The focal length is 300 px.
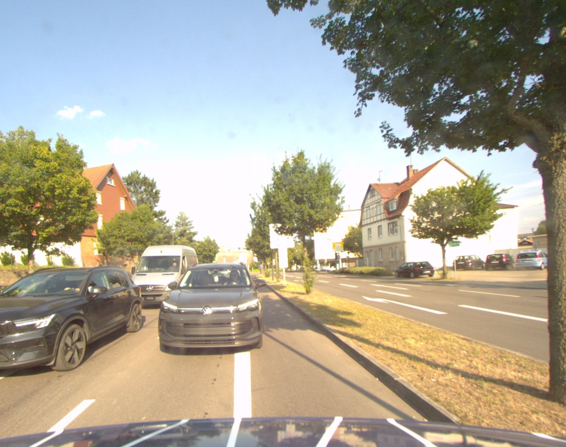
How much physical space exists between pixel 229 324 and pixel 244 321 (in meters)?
0.27

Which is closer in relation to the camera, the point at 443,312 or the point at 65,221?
the point at 443,312

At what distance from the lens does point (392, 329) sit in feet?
22.3

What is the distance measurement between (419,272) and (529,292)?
1167 centimetres

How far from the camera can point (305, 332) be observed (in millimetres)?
7086

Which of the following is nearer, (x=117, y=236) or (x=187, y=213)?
(x=117, y=236)

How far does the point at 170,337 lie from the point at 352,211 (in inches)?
3050

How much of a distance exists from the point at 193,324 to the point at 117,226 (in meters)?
22.8

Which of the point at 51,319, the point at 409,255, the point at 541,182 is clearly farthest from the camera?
the point at 409,255

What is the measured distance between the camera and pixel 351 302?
12485 millimetres

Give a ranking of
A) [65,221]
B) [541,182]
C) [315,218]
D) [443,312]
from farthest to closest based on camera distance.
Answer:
[65,221] > [315,218] > [443,312] > [541,182]

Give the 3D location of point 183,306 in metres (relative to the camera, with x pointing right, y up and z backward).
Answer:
(-1.70, -1.40, -4.70)

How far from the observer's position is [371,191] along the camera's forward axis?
1711 inches

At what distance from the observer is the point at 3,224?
1184cm

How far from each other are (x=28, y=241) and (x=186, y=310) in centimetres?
1425

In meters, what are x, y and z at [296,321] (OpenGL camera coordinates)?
(0.38, -2.87, -8.53)

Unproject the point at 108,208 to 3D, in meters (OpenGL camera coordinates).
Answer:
(-21.15, 1.87, -33.95)

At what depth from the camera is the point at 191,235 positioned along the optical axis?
48696 millimetres

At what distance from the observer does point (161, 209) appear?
138ft

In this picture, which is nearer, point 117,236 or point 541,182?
point 541,182

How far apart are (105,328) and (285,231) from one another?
929cm

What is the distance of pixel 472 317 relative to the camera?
895cm

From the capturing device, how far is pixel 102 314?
4.99 metres
